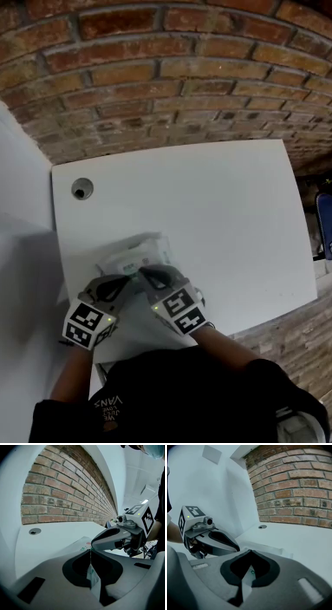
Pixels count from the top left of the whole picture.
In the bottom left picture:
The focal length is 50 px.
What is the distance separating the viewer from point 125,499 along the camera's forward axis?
104.07 inches

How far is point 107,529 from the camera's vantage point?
0.501 ft

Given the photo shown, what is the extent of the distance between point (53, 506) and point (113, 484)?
0.864 m

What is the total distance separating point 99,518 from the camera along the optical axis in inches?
38.53

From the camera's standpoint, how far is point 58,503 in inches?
13.04

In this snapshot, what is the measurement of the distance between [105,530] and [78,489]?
0.440 m

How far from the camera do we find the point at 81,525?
49.2 centimetres

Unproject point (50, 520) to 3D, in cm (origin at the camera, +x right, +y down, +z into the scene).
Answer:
(-24.1, -5.6, 34.6)

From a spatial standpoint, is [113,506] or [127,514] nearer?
[127,514]

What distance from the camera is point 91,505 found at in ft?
2.031

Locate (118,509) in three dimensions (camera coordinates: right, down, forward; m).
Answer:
(1.728, -0.916, 1.903)

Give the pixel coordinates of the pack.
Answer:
(80, 544)

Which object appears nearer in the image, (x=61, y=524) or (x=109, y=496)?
(x=61, y=524)

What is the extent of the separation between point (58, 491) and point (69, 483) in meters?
0.110

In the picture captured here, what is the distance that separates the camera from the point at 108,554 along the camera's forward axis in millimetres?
69

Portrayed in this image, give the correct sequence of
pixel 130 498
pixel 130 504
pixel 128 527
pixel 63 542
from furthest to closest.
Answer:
1. pixel 130 504
2. pixel 130 498
3. pixel 63 542
4. pixel 128 527

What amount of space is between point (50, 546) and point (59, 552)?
0.047m

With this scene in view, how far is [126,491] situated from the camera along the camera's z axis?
1961 mm
